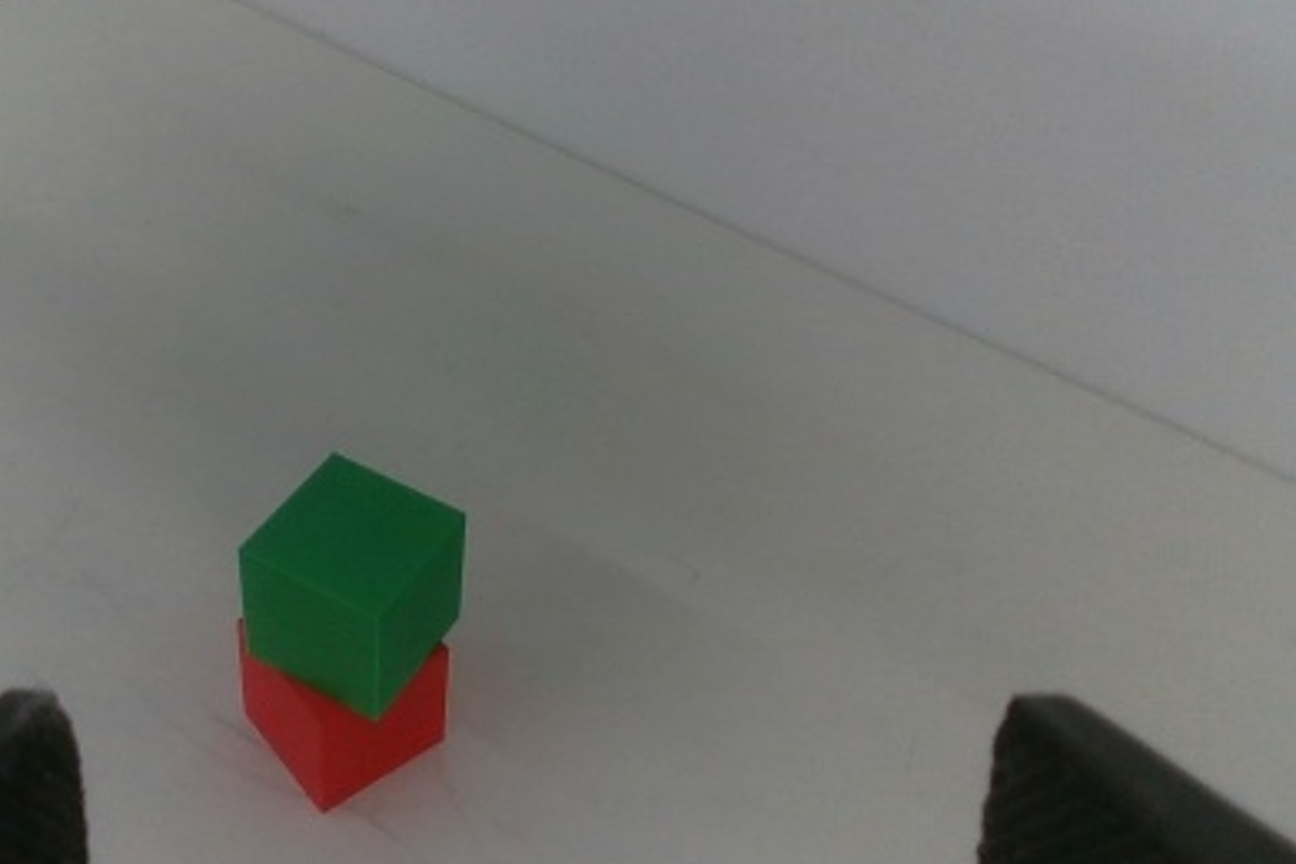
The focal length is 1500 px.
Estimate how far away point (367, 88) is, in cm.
81.7
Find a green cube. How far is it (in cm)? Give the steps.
Position in the image: (350, 559)
Opposite edges: (299, 676), (401, 485)
Apparent span = √((401 − 299)² + (676 − 485)²) = 217 px
Actual span ≈ 6.7 cm
Depth = focal length × actual span ÷ apparent span = 1500 × 6.7 ÷ 217 = 46.3 cm
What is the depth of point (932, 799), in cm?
51.2
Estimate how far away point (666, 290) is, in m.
0.70
